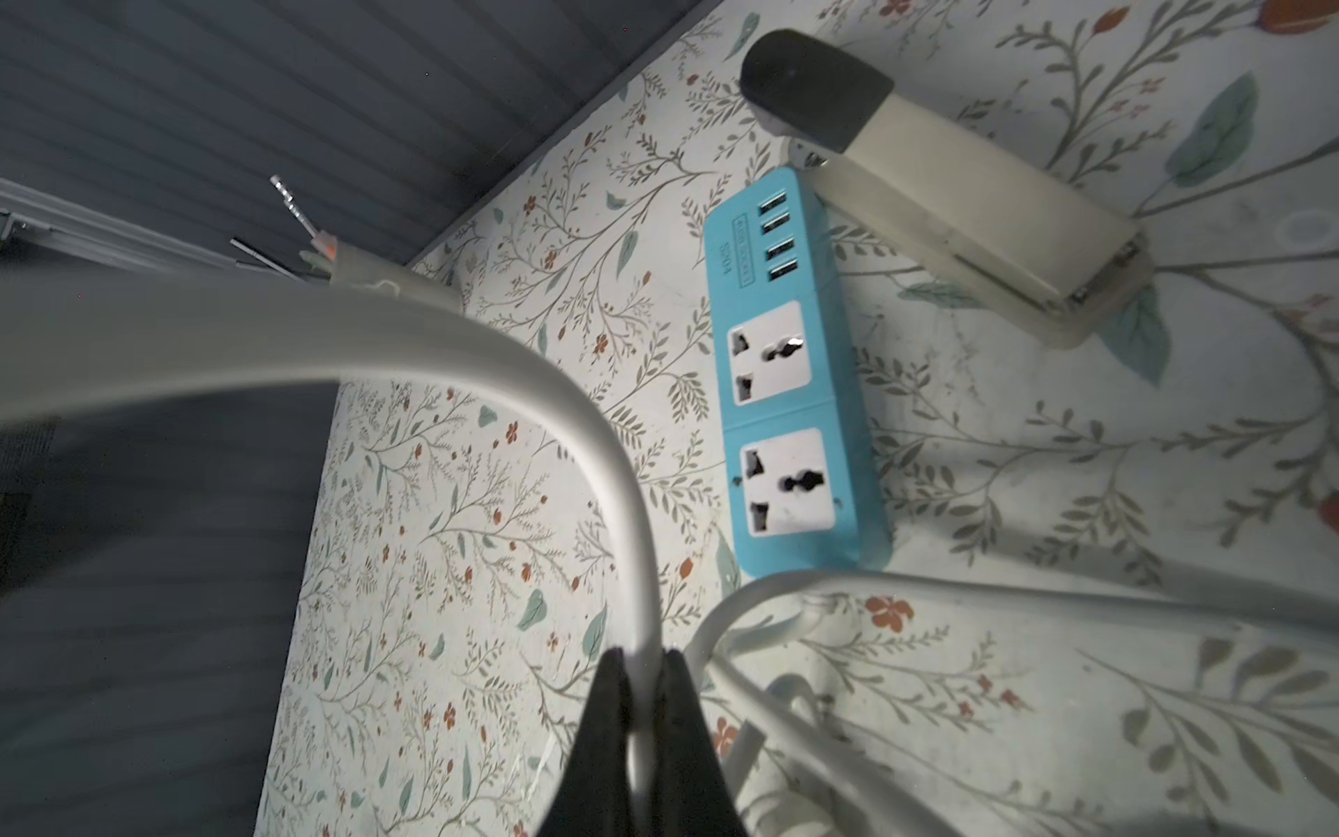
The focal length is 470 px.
What distance is there between the blue power strip @ <789, 406> and the beige stapler @ <948, 181>? Roughly is fine.
It's about 82mm.
Across, is the beige stapler @ <948, 181> bigger than 20mm?
Yep
I need the length of the beige stapler @ <948, 181>. Roughly is fine.
About 150mm.
